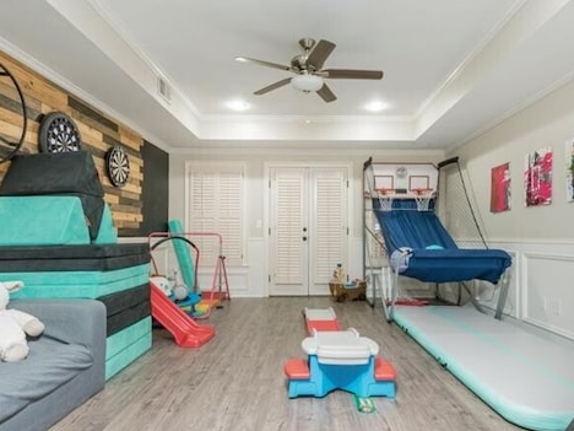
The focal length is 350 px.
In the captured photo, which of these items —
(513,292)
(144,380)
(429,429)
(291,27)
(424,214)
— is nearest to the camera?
(429,429)

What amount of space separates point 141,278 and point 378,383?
82.6 inches

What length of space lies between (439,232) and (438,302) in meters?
1.01

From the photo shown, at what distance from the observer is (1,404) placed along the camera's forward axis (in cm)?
157

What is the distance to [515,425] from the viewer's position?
68.5 inches

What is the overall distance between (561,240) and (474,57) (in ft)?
6.15

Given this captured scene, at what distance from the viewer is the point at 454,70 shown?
3.70 meters

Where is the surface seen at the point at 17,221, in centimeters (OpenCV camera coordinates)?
(-184, 5, 254)

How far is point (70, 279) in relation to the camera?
243cm

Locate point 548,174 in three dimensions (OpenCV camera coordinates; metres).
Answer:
(2.47, -0.38, 3.18)

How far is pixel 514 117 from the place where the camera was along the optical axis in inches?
151

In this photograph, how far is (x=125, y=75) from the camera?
331cm

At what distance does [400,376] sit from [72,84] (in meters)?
3.85

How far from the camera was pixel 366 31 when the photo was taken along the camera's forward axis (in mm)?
3073

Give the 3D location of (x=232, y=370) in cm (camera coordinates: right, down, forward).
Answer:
(-41, 117, 263)

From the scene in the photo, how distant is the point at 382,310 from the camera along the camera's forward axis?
474cm

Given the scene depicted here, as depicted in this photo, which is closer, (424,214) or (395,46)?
(395,46)

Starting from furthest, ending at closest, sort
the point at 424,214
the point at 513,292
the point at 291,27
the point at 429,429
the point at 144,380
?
the point at 424,214, the point at 513,292, the point at 291,27, the point at 144,380, the point at 429,429

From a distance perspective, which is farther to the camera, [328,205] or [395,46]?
[328,205]

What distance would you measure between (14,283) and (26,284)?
148 mm

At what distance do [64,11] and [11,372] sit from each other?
221cm

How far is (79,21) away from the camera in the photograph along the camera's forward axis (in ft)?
8.56
